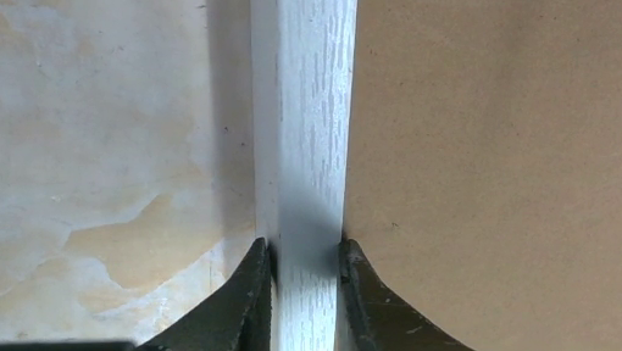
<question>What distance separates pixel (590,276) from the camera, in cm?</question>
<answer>I'd say 20.4 centimetres.</answer>
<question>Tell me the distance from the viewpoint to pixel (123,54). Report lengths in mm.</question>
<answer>Roughly 123 millimetres.</answer>
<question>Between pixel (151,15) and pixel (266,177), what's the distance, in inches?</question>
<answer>Straight line: 1.9 inches.</answer>
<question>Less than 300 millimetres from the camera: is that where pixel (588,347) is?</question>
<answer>yep</answer>
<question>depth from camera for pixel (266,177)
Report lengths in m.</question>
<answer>It's roughly 0.137 metres from the lens.</answer>
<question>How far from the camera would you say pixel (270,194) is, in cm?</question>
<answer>13.7 centimetres or so.</answer>
